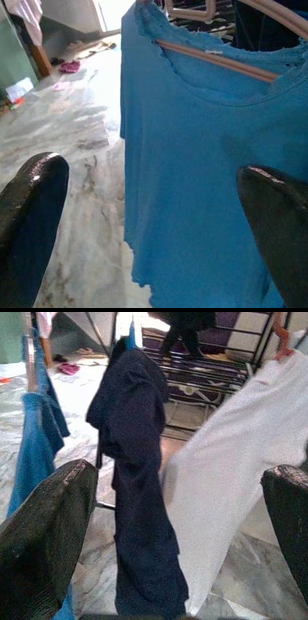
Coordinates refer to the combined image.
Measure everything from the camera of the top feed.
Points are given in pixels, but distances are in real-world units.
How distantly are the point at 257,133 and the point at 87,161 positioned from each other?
107.6cm

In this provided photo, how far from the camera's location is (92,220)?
38.16 inches

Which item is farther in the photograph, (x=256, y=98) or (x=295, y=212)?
(x=256, y=98)

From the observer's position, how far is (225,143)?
25.0cm

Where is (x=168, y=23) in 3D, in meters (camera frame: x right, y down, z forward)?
(0.015, -0.142, 0.281)

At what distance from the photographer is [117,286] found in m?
0.792

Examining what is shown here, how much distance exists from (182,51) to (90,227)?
0.828 m

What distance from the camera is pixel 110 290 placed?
0.789m

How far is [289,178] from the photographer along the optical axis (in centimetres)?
8.4

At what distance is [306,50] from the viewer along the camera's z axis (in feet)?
0.576

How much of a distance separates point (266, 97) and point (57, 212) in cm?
17.7

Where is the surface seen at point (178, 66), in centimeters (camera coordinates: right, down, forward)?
(2.5, -9.3, 27.7)

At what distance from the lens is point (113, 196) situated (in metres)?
1.035

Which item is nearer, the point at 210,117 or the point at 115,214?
the point at 210,117

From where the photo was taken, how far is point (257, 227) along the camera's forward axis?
9.3 cm

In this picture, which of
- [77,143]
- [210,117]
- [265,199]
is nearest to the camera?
[265,199]

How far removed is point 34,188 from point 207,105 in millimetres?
203

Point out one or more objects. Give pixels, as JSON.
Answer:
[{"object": "beige hanger", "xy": [219, 57]}]
